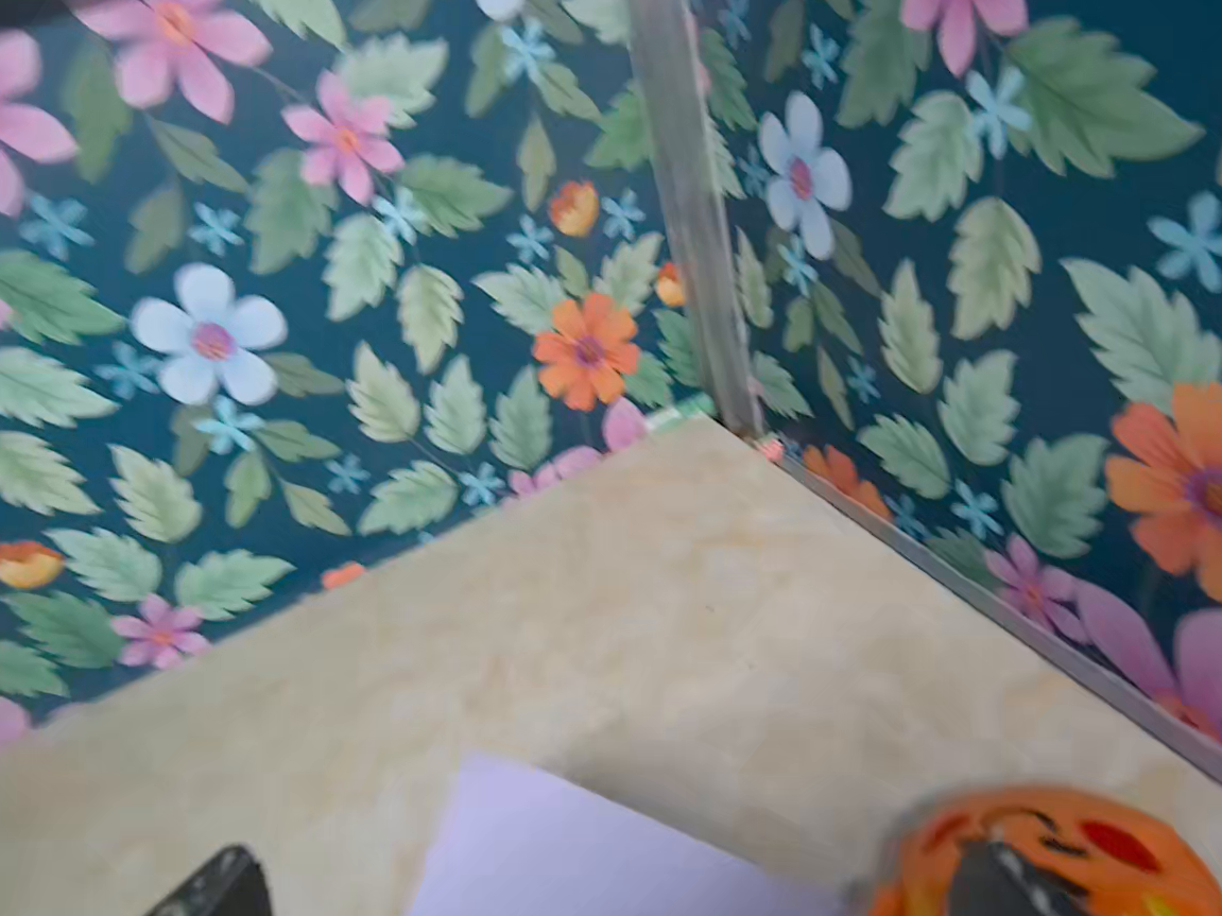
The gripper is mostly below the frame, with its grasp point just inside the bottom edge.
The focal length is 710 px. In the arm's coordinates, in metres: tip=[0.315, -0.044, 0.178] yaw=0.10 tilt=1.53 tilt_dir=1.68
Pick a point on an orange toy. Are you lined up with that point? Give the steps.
Orange toy: at (1117, 857)
Where the gripper would land, going straight down: below the picture
Offset right in the picture ≈ 0.104 m
Offset up in the picture ≈ 0.058 m
Picture right, in the arm's axes = (cos(yaw), sin(yaw)) = (cos(0.10), sin(0.10)) = (0.995, 0.100)
Picture up, in the arm's axes = (-sin(yaw), cos(yaw)) = (-0.100, 0.995)
Move = offset right * picture right + offset up * picture up = 0.104 * (0.995, 0.100) + 0.058 * (-0.100, 0.995) = (0.098, 0.068) m
New position = tip + move = (0.315, -0.044) + (0.098, 0.068) = (0.413, 0.024) m
Distance to move = sqrt(0.098^2 + 0.068^2) = 0.119 m
Lined up (within 0.02 m)? 0.119 >= 0.02, so no
